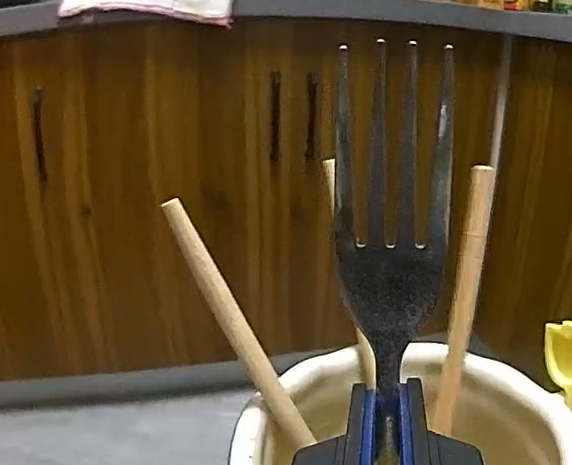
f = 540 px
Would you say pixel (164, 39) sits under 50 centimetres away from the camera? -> No
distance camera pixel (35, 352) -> 99.1 centimetres
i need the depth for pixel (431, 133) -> 96.8 centimetres
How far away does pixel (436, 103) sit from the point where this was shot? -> 94.5 centimetres
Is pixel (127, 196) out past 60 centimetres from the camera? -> Yes
